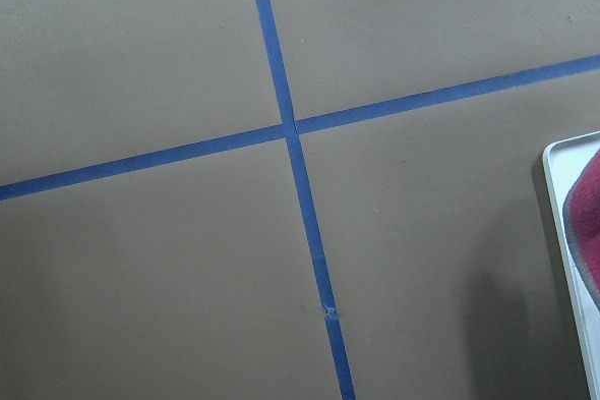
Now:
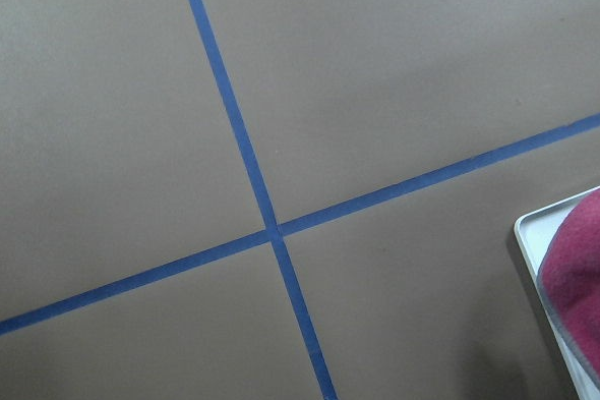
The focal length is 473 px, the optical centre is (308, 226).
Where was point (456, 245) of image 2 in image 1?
[479, 165]
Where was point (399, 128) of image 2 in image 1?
[438, 31]
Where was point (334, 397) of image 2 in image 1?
[332, 305]
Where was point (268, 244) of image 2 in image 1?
[283, 141]
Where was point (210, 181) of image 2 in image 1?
[227, 64]
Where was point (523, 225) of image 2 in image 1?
[553, 152]
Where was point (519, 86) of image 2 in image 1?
[573, 1]
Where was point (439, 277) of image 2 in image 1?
[457, 196]
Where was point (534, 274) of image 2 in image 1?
[556, 202]
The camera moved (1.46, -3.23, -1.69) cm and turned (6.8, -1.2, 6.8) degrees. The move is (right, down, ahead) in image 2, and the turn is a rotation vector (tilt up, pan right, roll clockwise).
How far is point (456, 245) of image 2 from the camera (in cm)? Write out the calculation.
Match in image 1: (479, 165)
Lens distortion: small
With the camera's turn undone = (479, 165) rotated by (-6.8, 1.2, -6.8) degrees = (483, 201)
Shift in y = 201 - 245 = -44 px
Pixels from centre = 201 - 226 = -25 px
Depth = (focal length * move down - pixels from centre * move ahead) / shift = (473 * (-3.23) - (-25) * (-1.69)) / (-44) = (-1527.79 - 42.25) / (-44) = -1570.04 / (-44) = 35.7 cm
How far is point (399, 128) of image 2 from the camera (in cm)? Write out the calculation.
Match in image 1: (438, 31)
Lens distortion: small
With the camera's turn undone = (438, 31) rotated by (-6.8, 1.2, -6.8) degrees = (423, 79)
Shift in y = 79 - 128 = -49 px
Pixels from centre = 79 - 226 = -147 px
Depth = (focal length * move down - pixels from centre * move ahead) / shift = (473 * (-3.23) - (-147) * (-1.69)) / (-49) = (-1527.79 - 248.43) / (-49) = -1776.22 / (-49) = 36.2 cm
